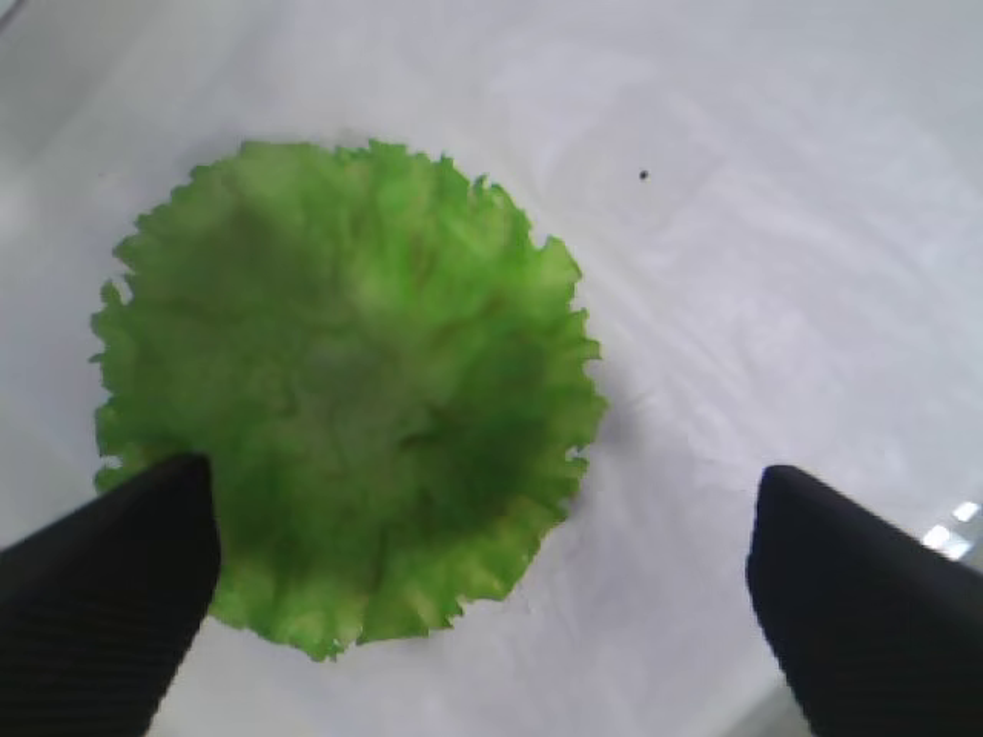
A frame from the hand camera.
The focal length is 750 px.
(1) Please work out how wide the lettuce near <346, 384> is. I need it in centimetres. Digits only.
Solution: 11.4
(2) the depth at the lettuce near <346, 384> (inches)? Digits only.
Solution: 6.7
